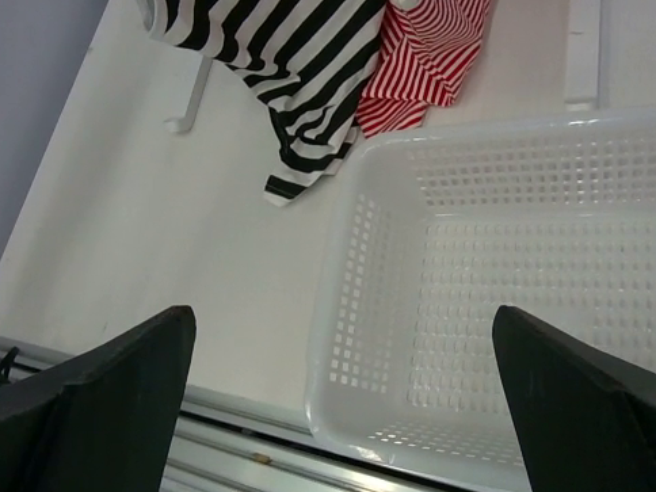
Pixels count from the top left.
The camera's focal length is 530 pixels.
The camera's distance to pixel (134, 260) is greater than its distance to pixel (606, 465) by 24.4 inches.
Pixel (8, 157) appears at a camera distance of 35.0 inches.
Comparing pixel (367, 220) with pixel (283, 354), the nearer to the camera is pixel (367, 220).
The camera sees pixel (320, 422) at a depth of 15.6 inches.
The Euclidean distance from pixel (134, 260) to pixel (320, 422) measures 16.1 inches.
